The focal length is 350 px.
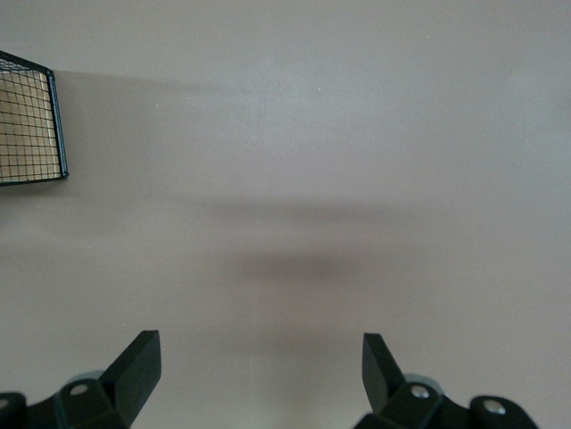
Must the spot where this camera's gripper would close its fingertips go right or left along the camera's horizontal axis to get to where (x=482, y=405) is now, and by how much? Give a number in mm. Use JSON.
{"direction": "right", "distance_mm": 66}

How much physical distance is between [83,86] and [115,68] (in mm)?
55

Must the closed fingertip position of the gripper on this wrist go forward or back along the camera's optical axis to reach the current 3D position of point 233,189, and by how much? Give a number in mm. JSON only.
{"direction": "forward", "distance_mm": 358}

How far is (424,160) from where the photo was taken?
509mm

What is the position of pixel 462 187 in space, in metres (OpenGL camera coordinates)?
(0.262, 0.043, -0.515)

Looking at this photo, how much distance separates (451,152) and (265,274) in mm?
335

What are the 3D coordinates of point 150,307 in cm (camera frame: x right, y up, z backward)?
(-22.4, -14.8, -56.1)

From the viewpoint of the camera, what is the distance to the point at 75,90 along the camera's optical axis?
1.634 ft

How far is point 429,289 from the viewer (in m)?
0.547

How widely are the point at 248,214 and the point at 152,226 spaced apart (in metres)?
0.152

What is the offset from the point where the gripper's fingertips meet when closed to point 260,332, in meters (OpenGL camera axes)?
(-0.033, -0.130, -0.402)

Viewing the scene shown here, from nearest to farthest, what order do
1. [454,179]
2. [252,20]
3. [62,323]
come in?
[252,20] < [454,179] < [62,323]

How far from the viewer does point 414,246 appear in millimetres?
534

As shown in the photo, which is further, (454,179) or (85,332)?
(85,332)

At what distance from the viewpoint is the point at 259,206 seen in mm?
526

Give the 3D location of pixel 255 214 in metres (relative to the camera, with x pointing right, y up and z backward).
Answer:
(-0.049, 0.001, -0.528)

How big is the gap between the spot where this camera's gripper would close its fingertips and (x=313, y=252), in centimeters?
37.8

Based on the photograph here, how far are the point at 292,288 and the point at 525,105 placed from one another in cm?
43.7

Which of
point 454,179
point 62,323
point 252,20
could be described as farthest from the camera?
point 62,323

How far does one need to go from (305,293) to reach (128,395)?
44.3 cm

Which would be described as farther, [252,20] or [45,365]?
[45,365]

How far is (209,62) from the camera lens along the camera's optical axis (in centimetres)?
48.8

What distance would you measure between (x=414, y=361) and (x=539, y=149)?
381 mm

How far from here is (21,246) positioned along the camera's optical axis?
54.5 centimetres

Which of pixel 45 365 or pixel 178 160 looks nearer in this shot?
pixel 178 160

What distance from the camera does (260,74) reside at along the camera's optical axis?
0.490 metres

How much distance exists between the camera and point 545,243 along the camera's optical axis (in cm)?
52.9
